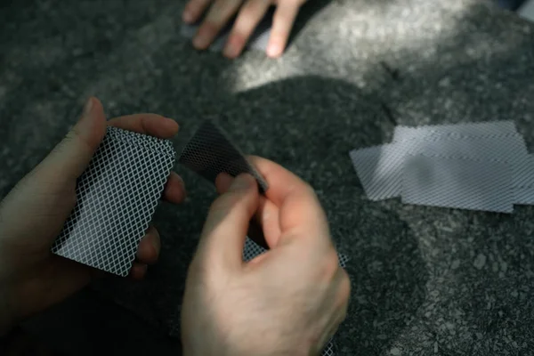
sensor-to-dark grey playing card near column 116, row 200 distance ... 502 mm
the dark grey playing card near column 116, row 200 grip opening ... 50 mm
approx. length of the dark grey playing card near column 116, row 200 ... 88 mm
